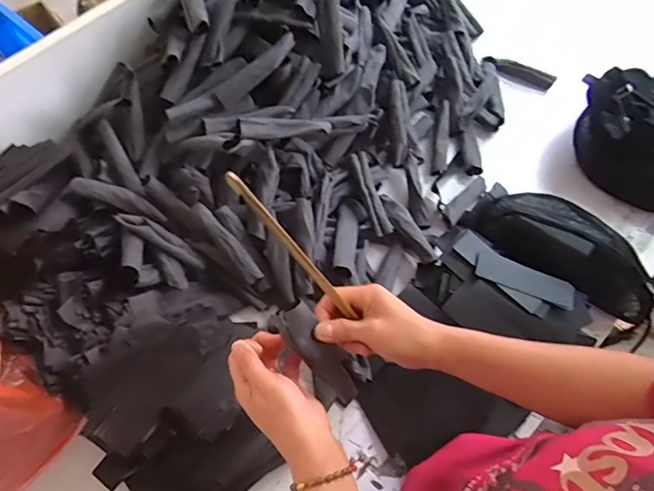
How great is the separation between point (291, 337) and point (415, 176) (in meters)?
0.504

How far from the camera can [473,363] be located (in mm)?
467

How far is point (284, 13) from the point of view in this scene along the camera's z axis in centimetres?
75.6

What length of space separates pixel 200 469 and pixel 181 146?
0.473 m

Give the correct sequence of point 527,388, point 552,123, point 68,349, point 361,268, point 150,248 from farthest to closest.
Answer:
1. point 552,123
2. point 361,268
3. point 150,248
4. point 68,349
5. point 527,388

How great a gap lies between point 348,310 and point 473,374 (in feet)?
0.451

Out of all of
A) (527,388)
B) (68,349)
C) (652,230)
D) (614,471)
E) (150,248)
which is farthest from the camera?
(652,230)

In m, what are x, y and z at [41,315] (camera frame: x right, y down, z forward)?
(-0.399, 0.097, 0.618)

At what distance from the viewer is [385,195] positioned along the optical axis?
0.827 meters

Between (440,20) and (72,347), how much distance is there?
94.4cm

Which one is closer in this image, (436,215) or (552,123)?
(436,215)

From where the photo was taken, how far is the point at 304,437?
16.28 inches

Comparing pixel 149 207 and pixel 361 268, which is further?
pixel 361 268

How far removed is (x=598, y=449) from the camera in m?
0.313

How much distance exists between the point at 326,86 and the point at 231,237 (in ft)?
1.114

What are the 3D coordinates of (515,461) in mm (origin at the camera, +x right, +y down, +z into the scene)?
(154, 177, 393)

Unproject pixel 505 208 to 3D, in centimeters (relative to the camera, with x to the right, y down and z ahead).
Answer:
(30.6, -6.4, 82.7)

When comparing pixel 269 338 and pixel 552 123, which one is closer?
pixel 269 338

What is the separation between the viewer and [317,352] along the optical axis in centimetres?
47.9

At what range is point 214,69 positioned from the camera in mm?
752

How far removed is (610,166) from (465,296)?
0.431 meters

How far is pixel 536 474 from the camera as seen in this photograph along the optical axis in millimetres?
328

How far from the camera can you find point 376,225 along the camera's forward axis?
2.662 ft
